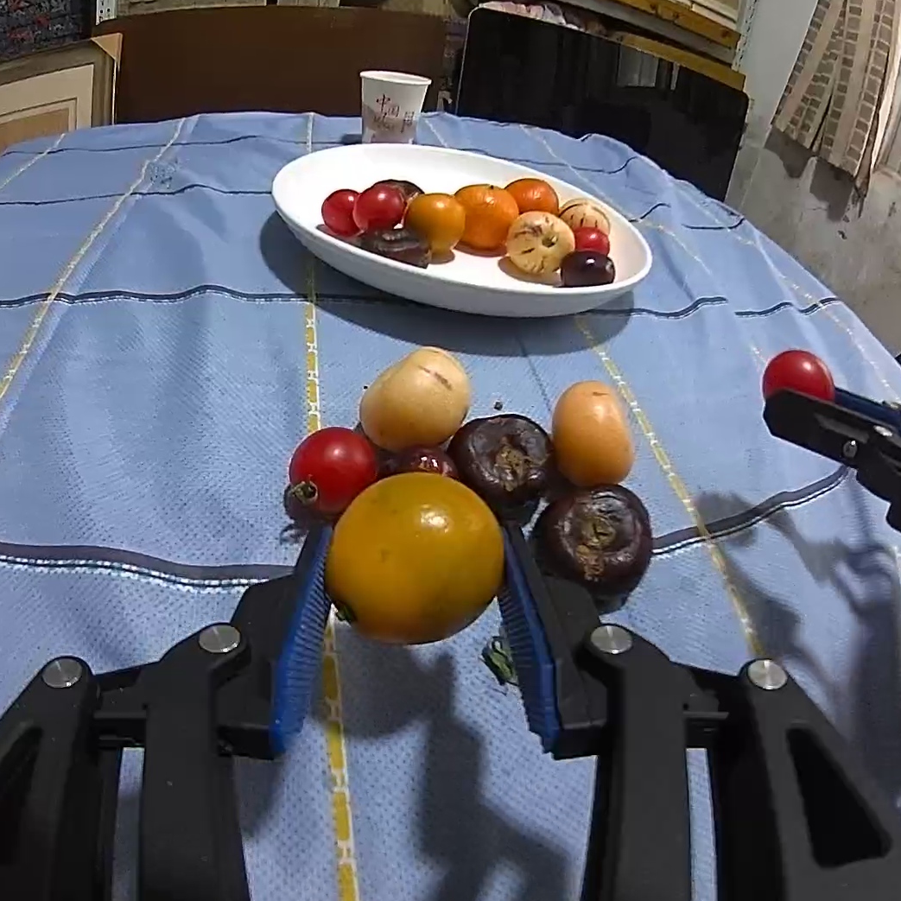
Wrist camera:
Q1. Suppose a laser rangefinder on the camera measures both. Which reflection returns later, the pale yellow fruit located at column 418, row 398 or the paper cup located at column 394, row 98?
A1. The paper cup.

Q2. Rebuilding this photo as paper cutout layers, should the paper cup located at column 394, row 98 be placed behind the orange fruit located at column 413, row 566?
A2. Yes.

